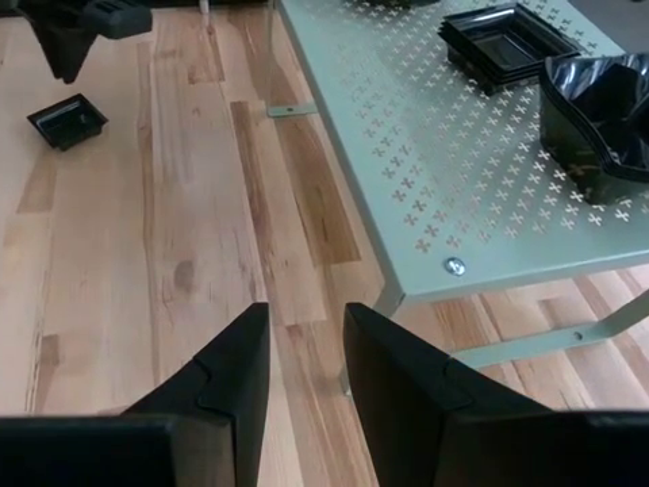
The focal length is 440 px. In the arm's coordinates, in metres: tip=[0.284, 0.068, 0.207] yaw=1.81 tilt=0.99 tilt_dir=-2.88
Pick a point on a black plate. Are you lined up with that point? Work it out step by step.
Black plate: pixel (68, 122)
Going straight down, the gripper lands at: (296, 469)
Gap right in the image ~ -0.227 m
Gap up in the image ~ 0.319 m
Image right, in the arm's axes = (cos(yaw), sin(yaw)) = (cos(1.81), sin(1.81)) = (-0.237, 0.972)
Image up, in the arm's axes = (-sin(yaw), cos(yaw)) = (-0.972, -0.237)
Move = gap right * image right + gap up * image up = -0.227 * (-0.237, 0.972) + 0.319 * (-0.972, -0.237) = (-0.256, -0.296) m
Goal = tip + move = (0.284, 0.068) + (-0.256, -0.296) = (0.028, -0.228) m
Length of the move = sqrt((-0.256)**2 + (-0.296)**2) = 0.391 m
Lined up (within 0.02 m)? 0.391 >= 0.02, so no
